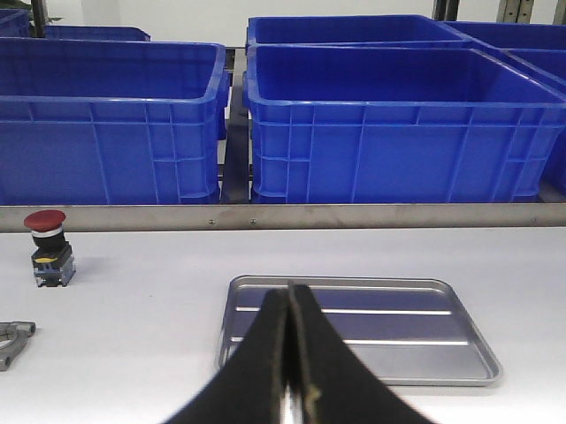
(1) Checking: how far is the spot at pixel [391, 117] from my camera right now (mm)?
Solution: 546 mm
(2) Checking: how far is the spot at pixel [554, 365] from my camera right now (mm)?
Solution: 380 mm
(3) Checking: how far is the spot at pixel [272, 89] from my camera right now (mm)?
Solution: 825 mm
